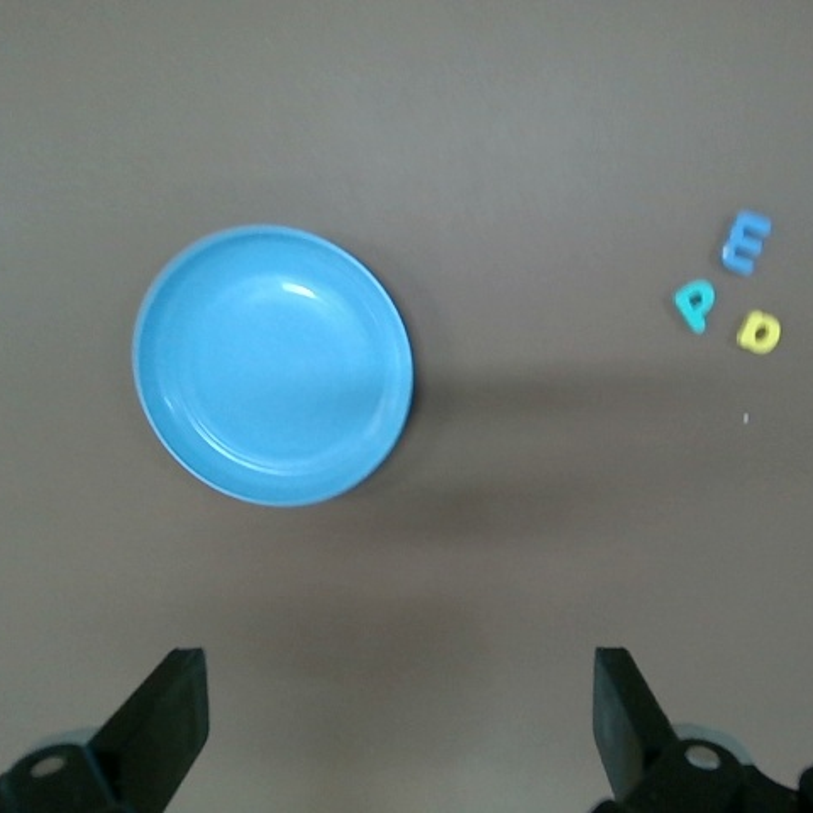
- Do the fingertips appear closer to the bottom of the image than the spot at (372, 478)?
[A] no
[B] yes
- [B] yes
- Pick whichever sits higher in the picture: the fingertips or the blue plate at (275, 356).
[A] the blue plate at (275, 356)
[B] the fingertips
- [A] the blue plate at (275, 356)
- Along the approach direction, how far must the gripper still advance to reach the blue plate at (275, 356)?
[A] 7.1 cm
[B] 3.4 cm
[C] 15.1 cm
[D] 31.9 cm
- [D] 31.9 cm
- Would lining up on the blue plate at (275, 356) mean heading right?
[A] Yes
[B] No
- [B] No
